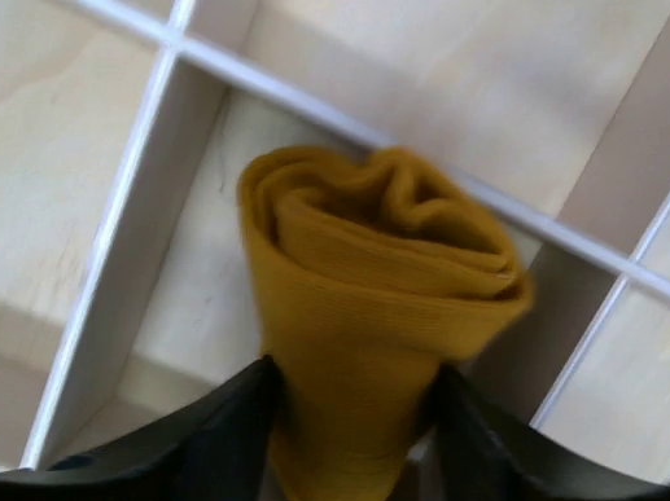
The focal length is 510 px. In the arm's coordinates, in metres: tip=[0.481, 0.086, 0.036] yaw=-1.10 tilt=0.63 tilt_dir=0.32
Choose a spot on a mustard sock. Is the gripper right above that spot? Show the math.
Mustard sock: at (386, 277)
Spot straight below the gripper: (355, 374)
Gap right in the picture ≈ 0.005 m
Gap up in the picture ≈ 0.036 m
Picture right, in the arm's axes = (cos(yaw), sin(yaw)) = (cos(-1.10), sin(-1.10)) = (0.454, -0.891)
Picture up, in the arm's axes = (-sin(yaw), cos(yaw)) = (0.891, 0.454)
Move = gap right × picture right + gap up × picture up = 0.005 × (0.454, -0.891) + 0.036 × (0.891, 0.454) = (0.034, 0.012) m
Target = tip + move = (0.481, 0.086) + (0.034, 0.012) = (0.515, 0.098) m
Length of the move = √(0.034² + 0.012²) = 0.036 m
Lined up (within 0.02 m)? 0.036 ≥ 0.02, so no
